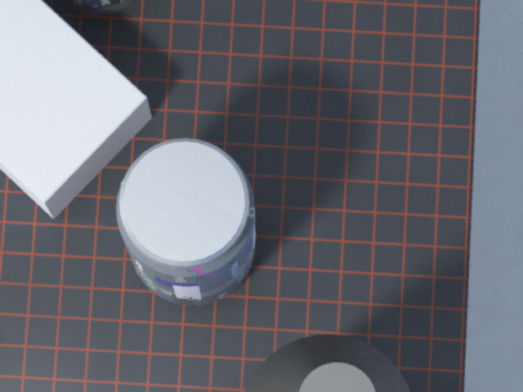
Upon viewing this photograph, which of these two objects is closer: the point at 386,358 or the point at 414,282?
the point at 386,358

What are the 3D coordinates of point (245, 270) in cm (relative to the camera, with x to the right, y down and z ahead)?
(-0.8, 3.8, 111.4)

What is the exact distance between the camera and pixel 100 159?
3.695ft

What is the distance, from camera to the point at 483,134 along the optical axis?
1824mm

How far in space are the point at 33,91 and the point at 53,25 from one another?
0.117 ft

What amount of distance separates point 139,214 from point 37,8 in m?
0.16

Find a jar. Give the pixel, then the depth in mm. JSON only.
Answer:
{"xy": [188, 220], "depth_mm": 1005}

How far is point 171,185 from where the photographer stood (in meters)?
1.01

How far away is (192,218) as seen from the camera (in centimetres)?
100.5

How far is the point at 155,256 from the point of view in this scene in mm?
1003

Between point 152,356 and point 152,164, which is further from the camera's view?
point 152,356

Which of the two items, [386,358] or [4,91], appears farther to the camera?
[4,91]

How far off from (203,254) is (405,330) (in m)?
0.17

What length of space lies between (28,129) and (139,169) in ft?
0.37

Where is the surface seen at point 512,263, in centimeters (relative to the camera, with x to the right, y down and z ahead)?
(20.7, 5.6, 180.6)

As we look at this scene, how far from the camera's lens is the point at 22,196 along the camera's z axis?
1148 mm

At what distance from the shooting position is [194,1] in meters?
1.17

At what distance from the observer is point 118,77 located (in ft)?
3.62
